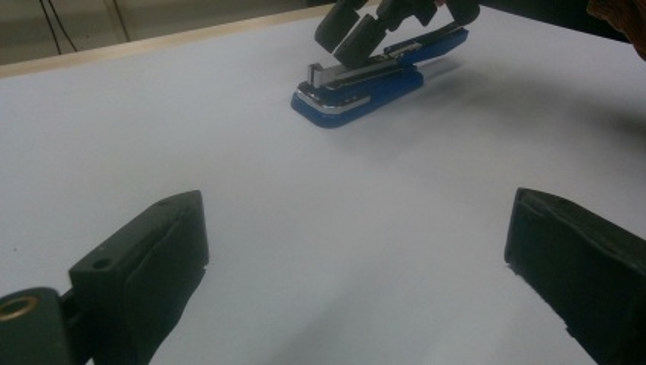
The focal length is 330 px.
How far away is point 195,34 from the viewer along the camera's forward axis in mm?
466

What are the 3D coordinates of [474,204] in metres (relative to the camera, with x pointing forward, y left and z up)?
(0.215, -0.099, -0.014)

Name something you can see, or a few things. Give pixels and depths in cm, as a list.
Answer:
- stapler (358, 85): 28.5 cm

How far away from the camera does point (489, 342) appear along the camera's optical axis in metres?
0.151

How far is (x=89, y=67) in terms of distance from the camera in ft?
1.074

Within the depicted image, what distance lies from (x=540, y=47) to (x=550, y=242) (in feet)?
1.497

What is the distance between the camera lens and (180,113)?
27.7cm

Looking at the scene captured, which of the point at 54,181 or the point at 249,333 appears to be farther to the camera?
the point at 54,181

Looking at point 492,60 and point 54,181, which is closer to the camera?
point 54,181

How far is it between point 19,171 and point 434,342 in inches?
10.80

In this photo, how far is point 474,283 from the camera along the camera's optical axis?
17.3 centimetres

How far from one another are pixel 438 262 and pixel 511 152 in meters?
0.133

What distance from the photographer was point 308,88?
0.909 ft

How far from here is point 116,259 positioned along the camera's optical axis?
61 mm

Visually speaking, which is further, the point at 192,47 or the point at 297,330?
the point at 192,47

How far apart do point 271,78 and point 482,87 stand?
21.4 centimetres

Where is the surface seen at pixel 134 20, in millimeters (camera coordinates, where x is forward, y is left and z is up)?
(1276, 733, 633)

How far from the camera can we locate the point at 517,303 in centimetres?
16.6
